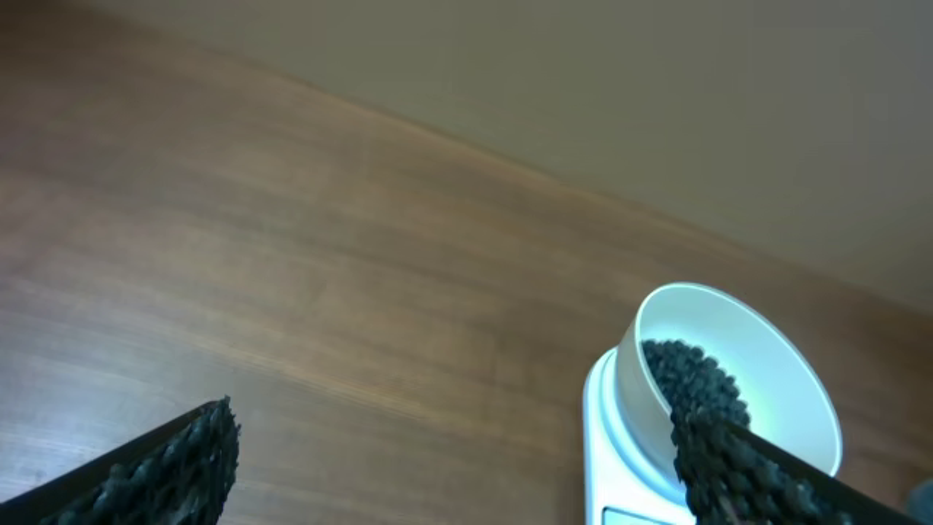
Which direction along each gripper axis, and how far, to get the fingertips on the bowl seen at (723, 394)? right 0.213 meters, down 0.198 meters, forward 0.233 meters
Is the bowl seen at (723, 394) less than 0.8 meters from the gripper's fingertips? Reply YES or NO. YES
